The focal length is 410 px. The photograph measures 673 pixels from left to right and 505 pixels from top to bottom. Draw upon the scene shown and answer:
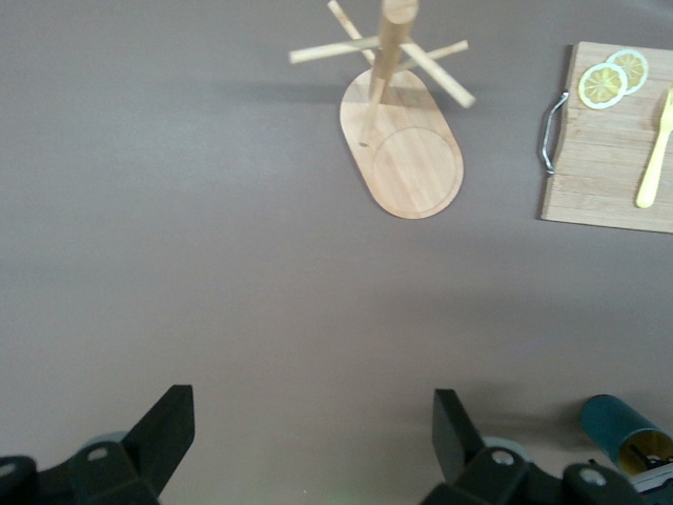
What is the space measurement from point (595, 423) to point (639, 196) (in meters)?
0.338

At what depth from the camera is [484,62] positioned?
55.9 cm

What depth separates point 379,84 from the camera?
0.433 m

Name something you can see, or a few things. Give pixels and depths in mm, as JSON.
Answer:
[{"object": "rectangular wooden cutting board", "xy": [599, 168], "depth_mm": 564}, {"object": "cup", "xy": [620, 427], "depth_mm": 563}]

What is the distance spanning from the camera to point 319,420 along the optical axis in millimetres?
655

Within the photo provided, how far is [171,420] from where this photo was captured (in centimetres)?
13.2

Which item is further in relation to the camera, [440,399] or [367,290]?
[367,290]

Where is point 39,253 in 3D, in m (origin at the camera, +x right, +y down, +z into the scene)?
(-0.459, -0.006, 0.617)

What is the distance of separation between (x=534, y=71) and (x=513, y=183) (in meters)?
0.155

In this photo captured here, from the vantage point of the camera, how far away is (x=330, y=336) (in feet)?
2.067

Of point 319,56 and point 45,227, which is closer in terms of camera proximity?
point 319,56

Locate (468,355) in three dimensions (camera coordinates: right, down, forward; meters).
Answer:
(0.199, 0.152, 0.630)

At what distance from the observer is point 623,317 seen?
615 mm

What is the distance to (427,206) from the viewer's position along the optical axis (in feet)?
1.920

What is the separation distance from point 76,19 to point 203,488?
742 mm

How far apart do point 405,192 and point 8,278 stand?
61.9 cm

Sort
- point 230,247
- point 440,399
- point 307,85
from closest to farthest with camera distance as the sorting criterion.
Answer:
point 440,399
point 307,85
point 230,247

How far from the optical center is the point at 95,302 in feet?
2.062
